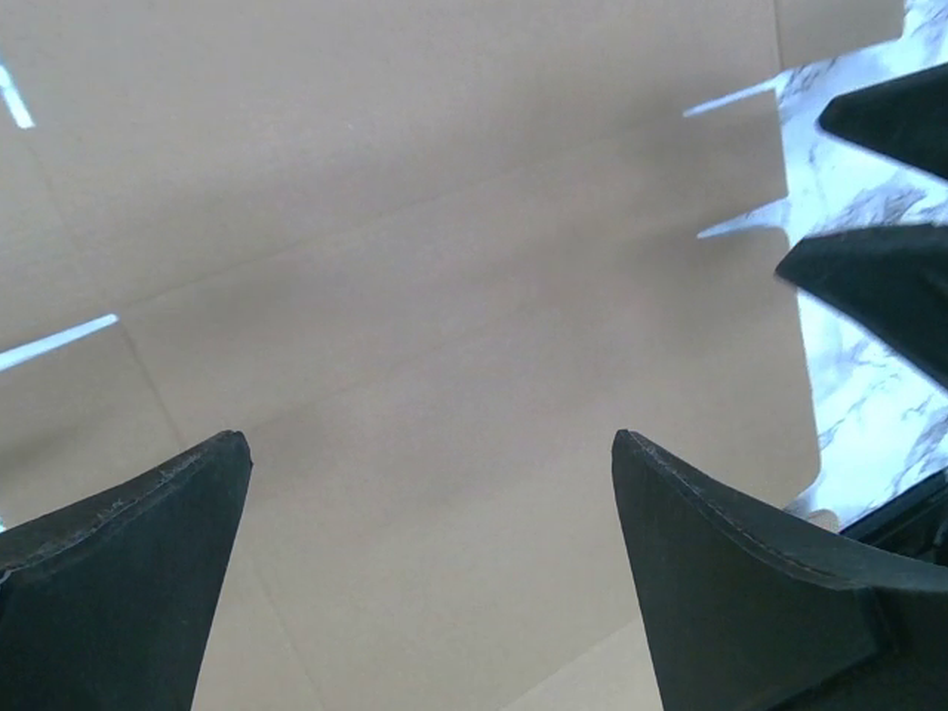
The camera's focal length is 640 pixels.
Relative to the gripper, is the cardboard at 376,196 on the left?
Yes.
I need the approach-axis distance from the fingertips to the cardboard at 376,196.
4.9 in.
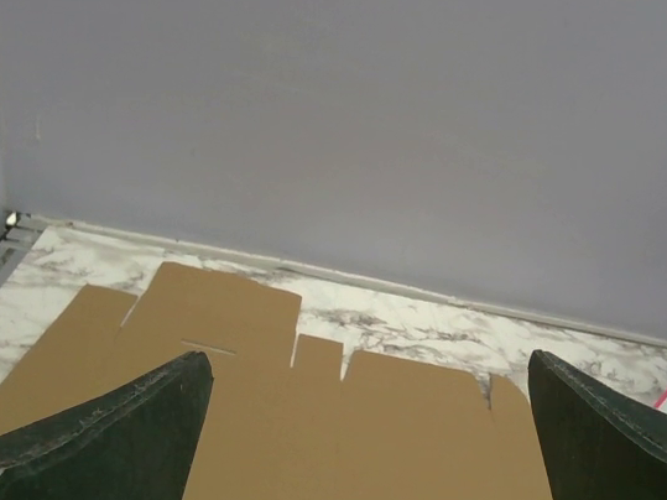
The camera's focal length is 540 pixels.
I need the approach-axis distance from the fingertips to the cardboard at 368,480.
4.4 in.
